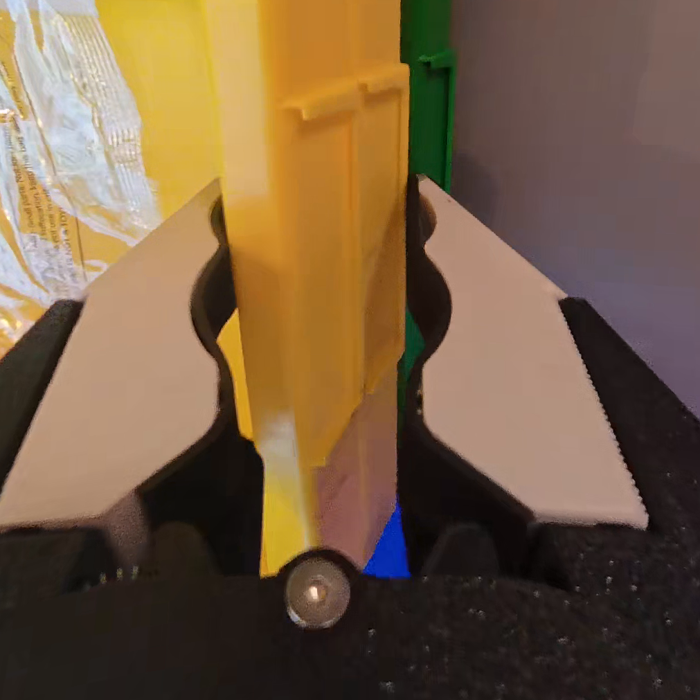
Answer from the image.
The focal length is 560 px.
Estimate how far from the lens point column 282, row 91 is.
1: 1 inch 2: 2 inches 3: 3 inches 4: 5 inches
3
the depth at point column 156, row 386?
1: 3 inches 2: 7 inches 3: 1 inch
1
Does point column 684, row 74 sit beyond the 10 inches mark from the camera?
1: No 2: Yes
1
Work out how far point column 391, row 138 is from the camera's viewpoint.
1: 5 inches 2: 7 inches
1
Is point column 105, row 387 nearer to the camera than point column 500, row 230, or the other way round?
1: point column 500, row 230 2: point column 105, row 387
2
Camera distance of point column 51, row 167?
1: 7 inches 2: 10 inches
1
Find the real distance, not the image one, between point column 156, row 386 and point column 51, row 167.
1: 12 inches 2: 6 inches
2
